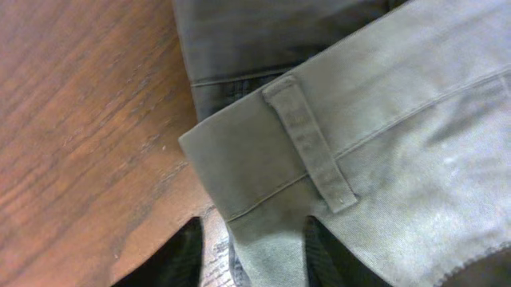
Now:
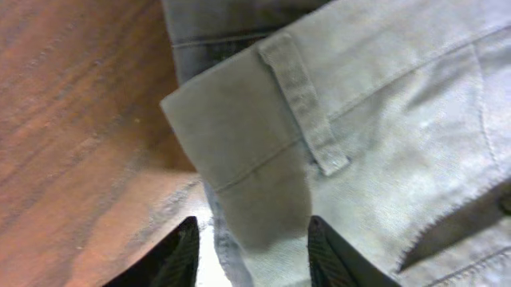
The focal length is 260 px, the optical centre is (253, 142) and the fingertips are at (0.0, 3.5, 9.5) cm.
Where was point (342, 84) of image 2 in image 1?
[351, 121]
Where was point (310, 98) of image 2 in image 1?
[315, 137]
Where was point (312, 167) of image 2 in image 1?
[319, 204]
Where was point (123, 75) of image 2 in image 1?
[152, 107]
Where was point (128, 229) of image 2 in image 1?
[157, 244]
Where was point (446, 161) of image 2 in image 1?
[478, 199]
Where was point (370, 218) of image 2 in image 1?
[382, 257]
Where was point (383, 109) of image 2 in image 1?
[397, 146]
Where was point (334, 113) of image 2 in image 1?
[343, 150]
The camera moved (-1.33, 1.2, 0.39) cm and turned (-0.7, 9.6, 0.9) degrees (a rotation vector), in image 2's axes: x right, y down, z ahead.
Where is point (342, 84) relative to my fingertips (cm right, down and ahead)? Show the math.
In image 1: (351, 121)
Lens distortion: small
Corrected for the turn = (351, 121) rotated by (0.7, -9.6, -0.9) degrees = (304, 118)
Shift in x = 304 - 342 = -38 px
Pixels from centre = 304 - 253 = 51 px
Depth = (focal length * move right - pixels from centre * move ahead) / shift = (260 * (-1.33) - 51 * 0.39) / (-38) = (-345.8 - 19.89) / (-38) = -365.69 / (-38) = 9.6 cm
Right of the camera = (x - centre x) * depth / focal length = (342 - 253) * 9.6 / 260 = 3.3 cm
Down from the camera = (y - centre y) * depth / focal length = (84 - 142) * 9.6 / 260 = -2.1 cm
From the fingertips = (right, down, depth) - fingertips = (3.3, -2.1, 9.6) - (0.0, 3.5, 9.5) = (3.3, -5.6, 0.1) cm
Is that point where the fingertips would close? no
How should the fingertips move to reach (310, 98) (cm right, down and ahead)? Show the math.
In image 1: (315, 137)
Lens distortion: small
Corrected for the turn = (315, 137) rotated by (0.7, -9.6, -0.9) degrees = (270, 133)
Shift in x = 270 - 310 = -40 px
Pixels from centre = 270 - 253 = 17 px
Depth = (focal length * move right - pixels from centre * move ahead) / shift = (260 * (-1.33) - 17 * 0.39) / (-40) = (-345.8 - 6.63) / (-40) = -352.43 / (-40) = 8.8 cm
Right of the camera = (x - centre x) * depth / focal length = (310 - 253) * 8.8 / 260 = 1.9 cm
Down from the camera = (y - centre y) * depth / focal length = (98 - 142) * 8.8 / 260 = -1.5 cm
From the fingertips = (right, down, depth) - fingertips = (1.9, -1.5, 8.8) - (0.0, 3.5, 9.5) = (1.9, -5.0, -0.7) cm
Is that point where the fingertips would close? no
